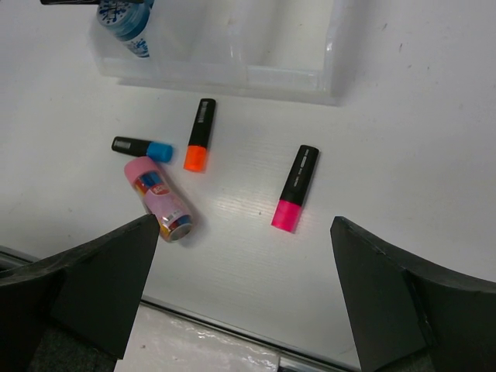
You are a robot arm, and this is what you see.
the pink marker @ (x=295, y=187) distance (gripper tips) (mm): 213
